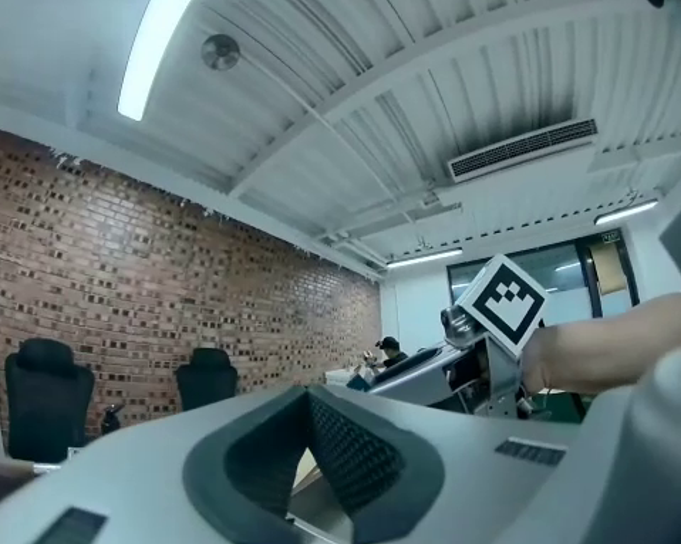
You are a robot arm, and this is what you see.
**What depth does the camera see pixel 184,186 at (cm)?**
209.2

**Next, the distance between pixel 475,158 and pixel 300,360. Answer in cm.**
348.6

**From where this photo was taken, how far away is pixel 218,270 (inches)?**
91.2

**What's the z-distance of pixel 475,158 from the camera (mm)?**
2051

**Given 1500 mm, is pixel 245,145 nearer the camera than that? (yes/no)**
No

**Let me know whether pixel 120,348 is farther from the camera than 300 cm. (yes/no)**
No

